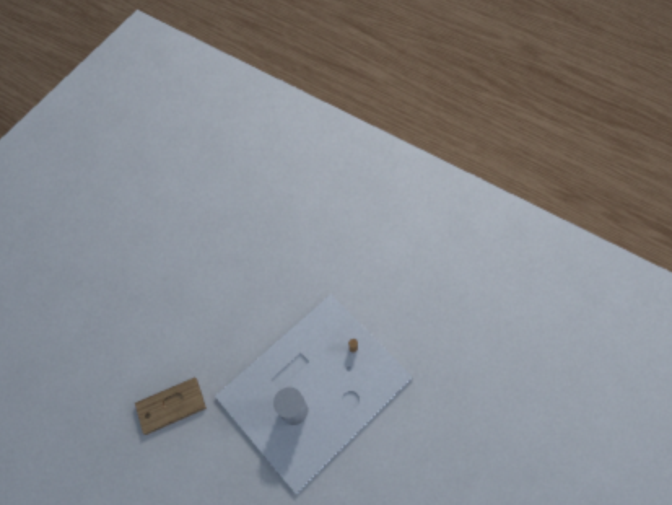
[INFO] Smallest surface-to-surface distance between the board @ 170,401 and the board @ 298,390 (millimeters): 16
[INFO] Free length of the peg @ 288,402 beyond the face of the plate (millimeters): 67
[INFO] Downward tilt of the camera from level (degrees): 66
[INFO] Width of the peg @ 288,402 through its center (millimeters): 36
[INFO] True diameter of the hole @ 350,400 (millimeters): 24
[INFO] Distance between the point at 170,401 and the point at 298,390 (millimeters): 170
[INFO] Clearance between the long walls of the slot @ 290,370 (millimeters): 18
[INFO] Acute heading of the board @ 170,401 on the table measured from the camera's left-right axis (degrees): 23
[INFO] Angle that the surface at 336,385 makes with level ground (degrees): 1
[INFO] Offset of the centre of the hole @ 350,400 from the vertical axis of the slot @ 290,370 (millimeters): 91
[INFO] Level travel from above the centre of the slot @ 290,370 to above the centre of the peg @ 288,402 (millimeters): 53
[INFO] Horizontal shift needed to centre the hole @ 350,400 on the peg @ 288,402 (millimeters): 75
